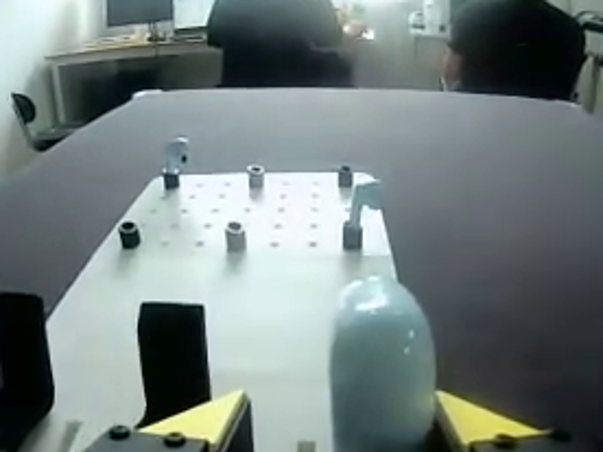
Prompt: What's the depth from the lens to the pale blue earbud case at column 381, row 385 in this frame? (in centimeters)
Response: 9

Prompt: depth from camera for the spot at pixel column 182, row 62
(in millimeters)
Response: 2400

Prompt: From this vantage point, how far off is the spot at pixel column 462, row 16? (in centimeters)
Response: 134

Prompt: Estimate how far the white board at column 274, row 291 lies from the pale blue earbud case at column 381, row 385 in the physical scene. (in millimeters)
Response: 118

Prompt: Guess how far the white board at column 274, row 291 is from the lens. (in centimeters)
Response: 20

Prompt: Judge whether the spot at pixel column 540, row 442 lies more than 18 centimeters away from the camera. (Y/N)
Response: N.

